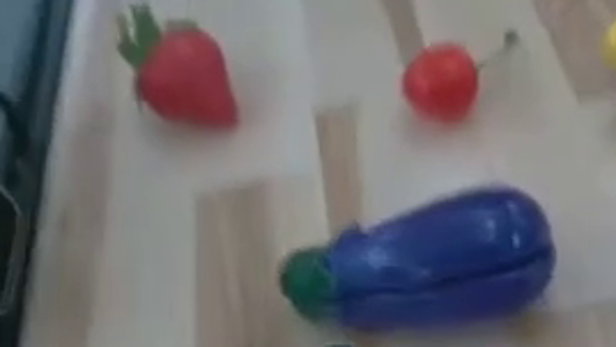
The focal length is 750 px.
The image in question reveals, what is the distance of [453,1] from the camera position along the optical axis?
28.9cm

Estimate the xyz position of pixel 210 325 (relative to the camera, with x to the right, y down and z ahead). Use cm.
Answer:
(-2.7, 4.4, 22.1)

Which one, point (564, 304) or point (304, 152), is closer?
point (564, 304)

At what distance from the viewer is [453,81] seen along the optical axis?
0.236 meters

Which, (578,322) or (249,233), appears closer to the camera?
(578,322)

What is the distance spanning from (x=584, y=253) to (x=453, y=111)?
0.217ft

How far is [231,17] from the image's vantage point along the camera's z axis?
1.044 ft

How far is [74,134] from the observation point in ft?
0.963

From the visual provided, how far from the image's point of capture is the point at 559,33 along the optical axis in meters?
0.262

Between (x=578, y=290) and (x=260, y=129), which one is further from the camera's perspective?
(x=260, y=129)

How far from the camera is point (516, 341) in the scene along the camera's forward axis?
0.190 meters

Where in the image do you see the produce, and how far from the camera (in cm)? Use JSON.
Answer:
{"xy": [442, 258], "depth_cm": 18.2}

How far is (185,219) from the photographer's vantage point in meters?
0.250

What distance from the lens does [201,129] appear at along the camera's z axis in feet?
0.909

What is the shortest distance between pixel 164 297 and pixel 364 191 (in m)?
0.069

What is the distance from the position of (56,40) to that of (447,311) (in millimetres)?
222

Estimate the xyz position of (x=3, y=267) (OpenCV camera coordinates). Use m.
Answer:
(-0.087, 0.028, 0.233)

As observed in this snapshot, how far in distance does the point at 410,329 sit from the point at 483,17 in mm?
133
